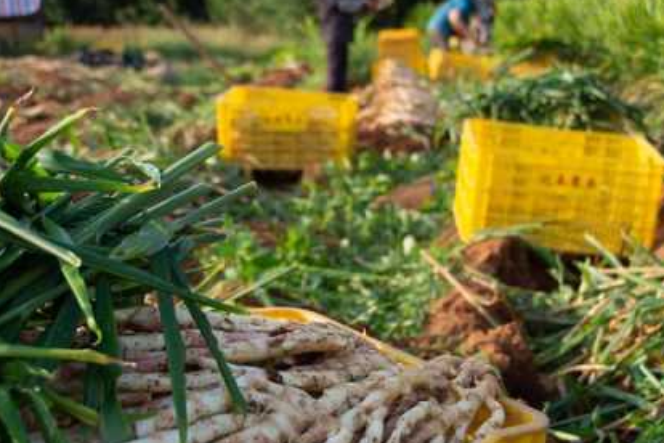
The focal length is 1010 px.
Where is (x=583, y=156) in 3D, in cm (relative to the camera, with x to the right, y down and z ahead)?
(112, -29, 445)

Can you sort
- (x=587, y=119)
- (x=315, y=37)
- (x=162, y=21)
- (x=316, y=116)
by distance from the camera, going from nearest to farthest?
(x=587, y=119) < (x=316, y=116) < (x=315, y=37) < (x=162, y=21)

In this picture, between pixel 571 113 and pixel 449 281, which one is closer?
pixel 449 281

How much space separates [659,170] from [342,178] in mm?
2485

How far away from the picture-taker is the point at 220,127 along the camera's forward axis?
663 cm

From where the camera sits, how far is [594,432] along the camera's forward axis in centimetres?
292

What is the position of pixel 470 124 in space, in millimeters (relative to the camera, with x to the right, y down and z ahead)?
(647, -453, 4676)

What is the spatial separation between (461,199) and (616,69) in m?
3.20

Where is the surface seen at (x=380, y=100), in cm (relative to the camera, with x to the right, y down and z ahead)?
(41, -100, 834)

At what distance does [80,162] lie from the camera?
5.86 ft

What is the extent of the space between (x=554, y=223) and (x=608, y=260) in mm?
474

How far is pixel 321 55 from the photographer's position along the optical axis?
13.1 m

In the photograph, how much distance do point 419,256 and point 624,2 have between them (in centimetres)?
381

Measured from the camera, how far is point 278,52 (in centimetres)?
1762

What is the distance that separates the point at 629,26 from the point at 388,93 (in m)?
2.08

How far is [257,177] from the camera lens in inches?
270

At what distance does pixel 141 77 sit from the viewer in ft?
39.3

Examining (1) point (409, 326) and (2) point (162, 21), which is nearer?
(1) point (409, 326)

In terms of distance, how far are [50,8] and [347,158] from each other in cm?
2377

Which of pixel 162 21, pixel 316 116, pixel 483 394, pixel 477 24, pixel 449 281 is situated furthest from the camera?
pixel 162 21

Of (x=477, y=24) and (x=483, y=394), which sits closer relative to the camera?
(x=483, y=394)

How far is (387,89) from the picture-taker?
339 inches

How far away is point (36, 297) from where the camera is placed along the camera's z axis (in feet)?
5.19
